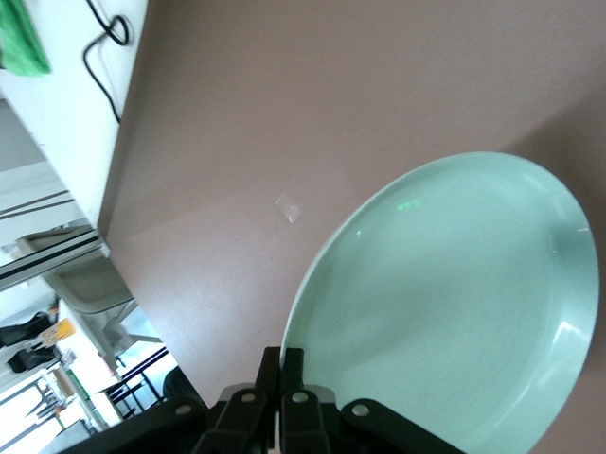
3D dist the green plate at 445,321 to the point at 576,267 (millimeters) ... 71
camera range to the point at 533,173 (millimeters) ... 154
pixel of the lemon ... not found
